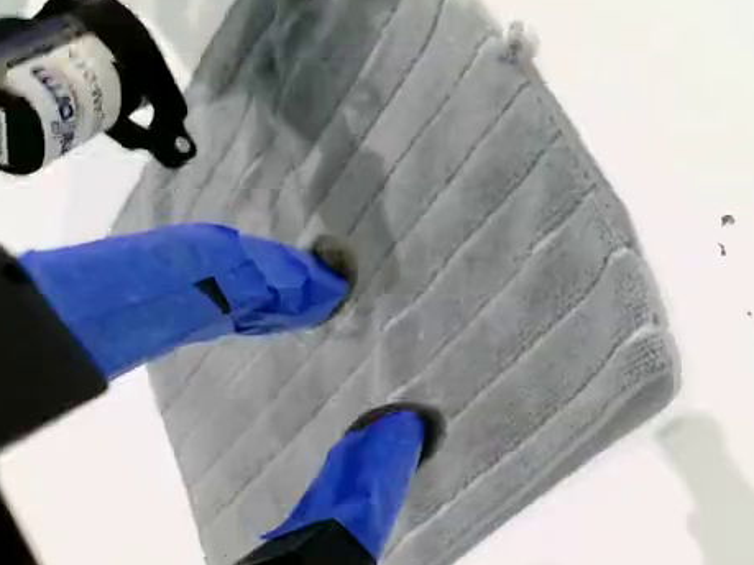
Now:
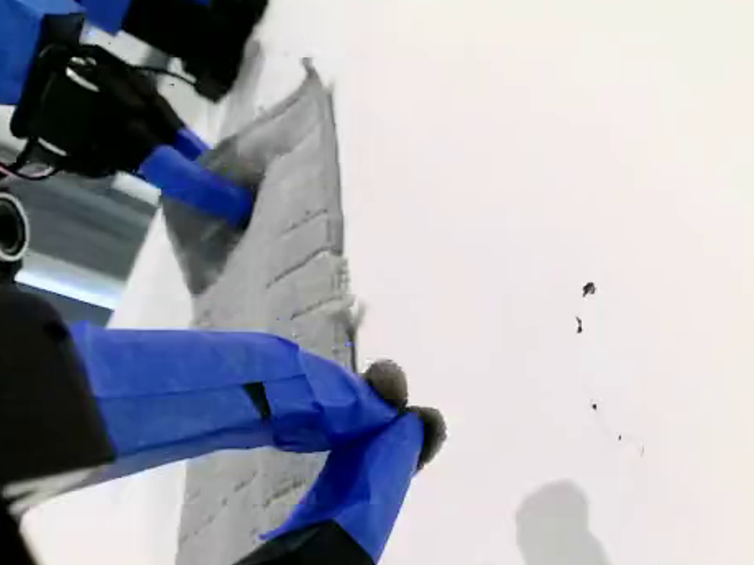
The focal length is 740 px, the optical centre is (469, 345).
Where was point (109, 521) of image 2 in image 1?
[153, 418]
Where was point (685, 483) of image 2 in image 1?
out of view
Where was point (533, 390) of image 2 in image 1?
[683, 309]
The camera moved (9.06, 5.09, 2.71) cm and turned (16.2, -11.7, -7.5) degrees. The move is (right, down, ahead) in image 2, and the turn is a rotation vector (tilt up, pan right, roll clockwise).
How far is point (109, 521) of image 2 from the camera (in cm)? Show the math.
In image 1: (153, 418)
Lens distortion: small
Corrected for the turn = (153, 418) rotated by (-16.2, 11.7, 7.5) degrees = (286, 596)
Disparity in x = 286 - 109 = 177 px
Pixels from centre = 286 - 469 = -183 px
Depth = (focal length × move right - pixels from centre × move ahead) / disparity = (740 × 9.06 - (-183) × 2.71) / 177 = (6704.4 - (-495.93)) / 177 = 7200.33 / 177 = 40.7 cm
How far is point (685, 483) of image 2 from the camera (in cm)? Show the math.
In image 1: out of view, so can't triangulate
Estimated depth ≈ 13.4 cm
